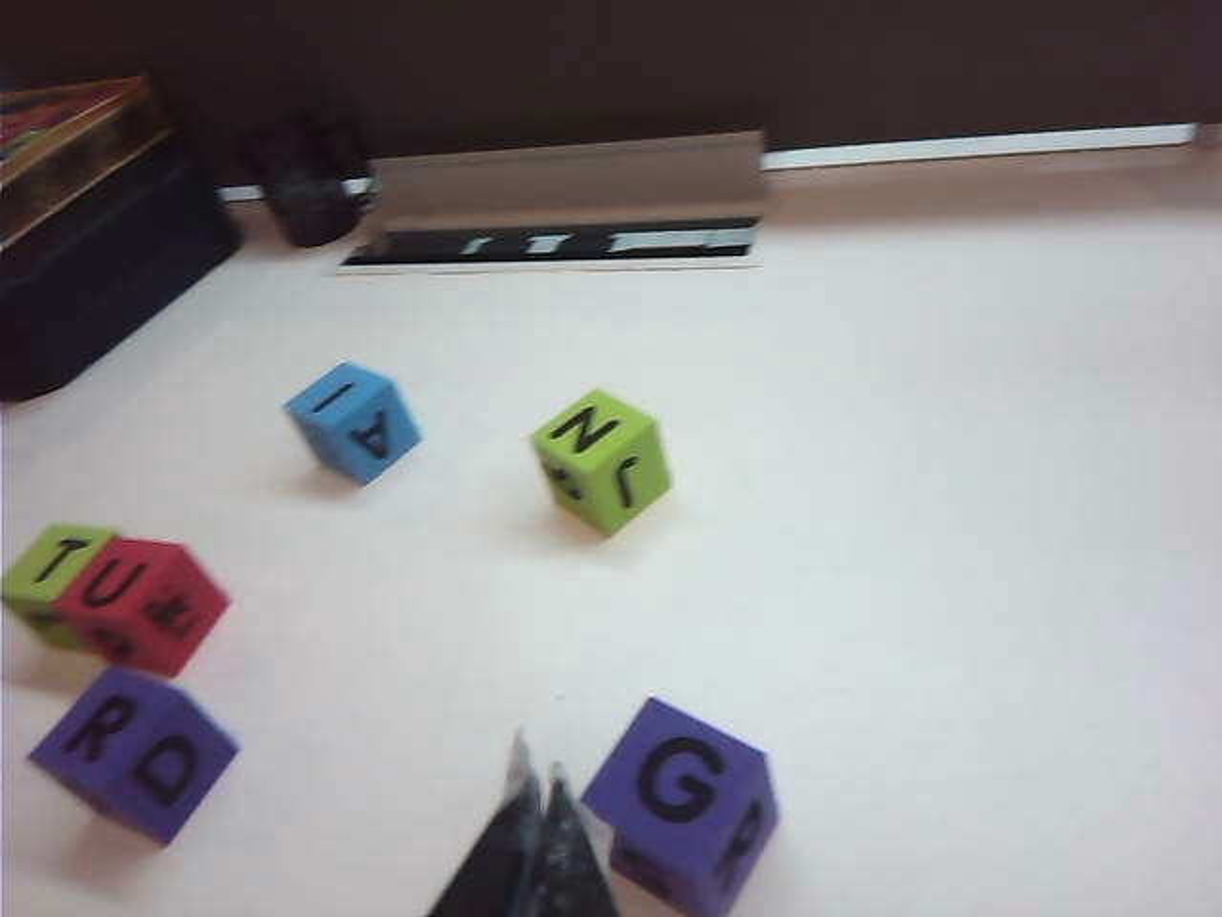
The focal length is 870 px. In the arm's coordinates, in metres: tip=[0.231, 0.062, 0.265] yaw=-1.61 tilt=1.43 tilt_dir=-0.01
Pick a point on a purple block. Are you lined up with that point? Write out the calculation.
Purple block: pixel (134, 746)
Going straight down, the gripper lands: below the image
Offset right in the image ≈ -0.247 m
Offset up in the image ≈ 0.151 m
Image right, in the arm's axes = (cos(yaw), sin(yaw)) = (cos(-1.61), sin(-1.61)) = (-0.039, -0.999)
Image up, in the arm's axes = (-sin(yaw), cos(yaw)) = (0.999, -0.039)
Move = offset right × image right + offset up × image up = -0.247 × (-0.039, -0.999) + 0.151 × (0.999, -0.039) = (0.160, 0.241) m
Target = tip + move = (0.231, 0.062) + (0.160, 0.241) = (0.391, 0.303) m
Length of the move = √(0.160² + 0.241²) = 0.289 m
Lined up (within 0.02 m)? 0.289 ≥ 0.02, so no
